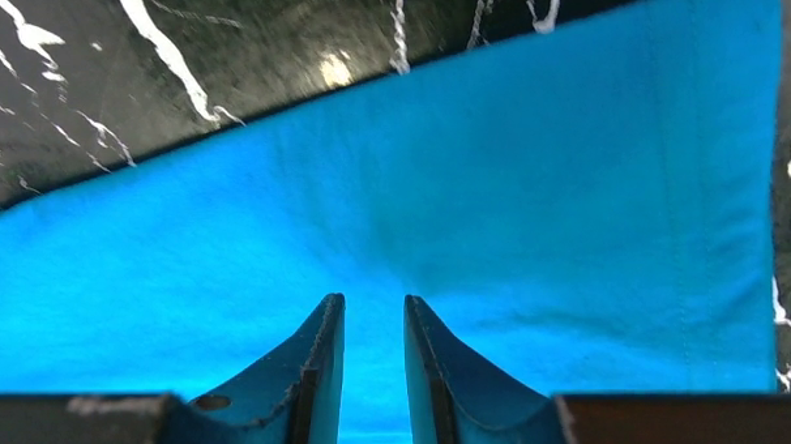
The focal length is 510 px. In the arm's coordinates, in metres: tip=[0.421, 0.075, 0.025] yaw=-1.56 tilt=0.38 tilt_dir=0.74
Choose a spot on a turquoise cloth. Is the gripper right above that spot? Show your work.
Turquoise cloth: at (563, 186)
Going straight down, the gripper lands at: (382, 281)
Error right in the image ≈ 0.045 m
Error up in the image ≈ 0.040 m
Image right, in the arm's axes = (cos(yaw), sin(yaw)) = (cos(-1.56), sin(-1.56)) = (0.011, -1.000)
Image up, in the arm's axes = (-sin(yaw), cos(yaw)) = (1.000, 0.011)
Move = error right × image right + error up × image up = 0.045 × (0.011, -1.000) + 0.040 × (1.000, 0.011) = (0.040, -0.045) m
New position = tip + move = (0.421, 0.075) + (0.040, -0.045) = (0.461, 0.030) m
Length of the move = √(0.040² + (-0.045)²) = 0.060 m
Lined up (within 0.02 m)? 0.060 ≥ 0.02, so no
